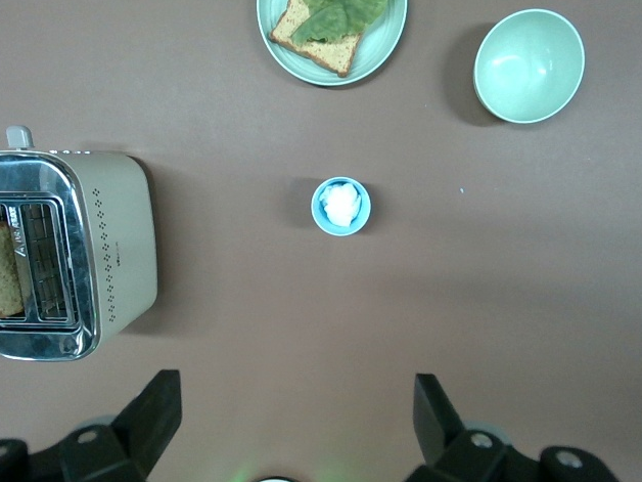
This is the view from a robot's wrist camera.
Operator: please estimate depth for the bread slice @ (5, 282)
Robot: 44.8 cm
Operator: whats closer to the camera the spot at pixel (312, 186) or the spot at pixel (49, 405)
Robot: the spot at pixel (312, 186)
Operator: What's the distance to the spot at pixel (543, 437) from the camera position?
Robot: 65.5 cm
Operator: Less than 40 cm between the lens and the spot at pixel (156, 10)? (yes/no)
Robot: no
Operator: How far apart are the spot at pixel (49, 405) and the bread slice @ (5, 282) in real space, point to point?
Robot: 37.0 cm
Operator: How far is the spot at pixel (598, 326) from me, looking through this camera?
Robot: 61.2 cm
